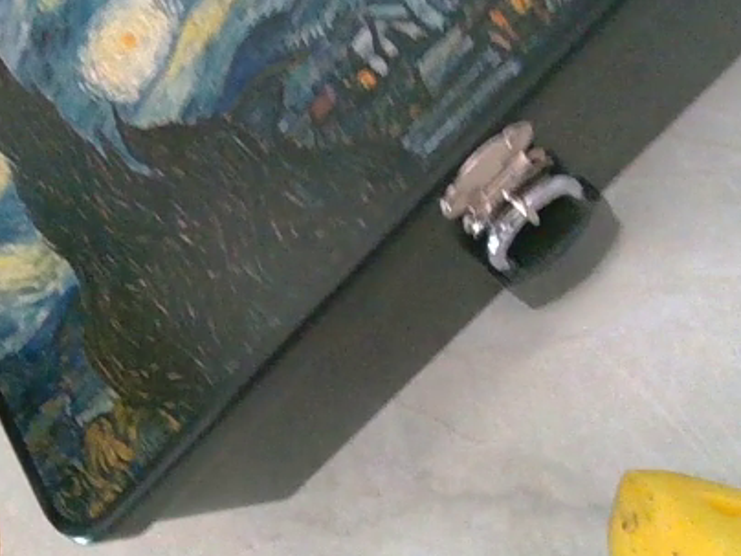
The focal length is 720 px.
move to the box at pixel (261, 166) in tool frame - Left 0.8 centimetres, up 1.9 centimetres, forward 7.6 centimetres
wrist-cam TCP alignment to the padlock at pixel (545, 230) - Right 5.0 centimetres, up 1.0 centimetres
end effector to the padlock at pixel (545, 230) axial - 6.5 centimetres
